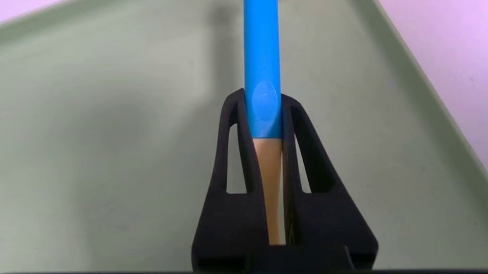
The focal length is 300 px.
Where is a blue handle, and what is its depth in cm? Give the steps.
Location: (261, 14)
Endpoints: (244, 49), (278, 48)
Size in pixels = √((278 - 244)² + (49 - 48)²) = 34 px
Actual size ≈ 1.3 cm
Distance from the camera = focal length × actual size / size in pixels = 300 × 1.3 / 34 = 11.5 cm
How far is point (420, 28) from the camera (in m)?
0.174
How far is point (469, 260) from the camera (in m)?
0.138
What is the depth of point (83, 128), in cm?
16.1
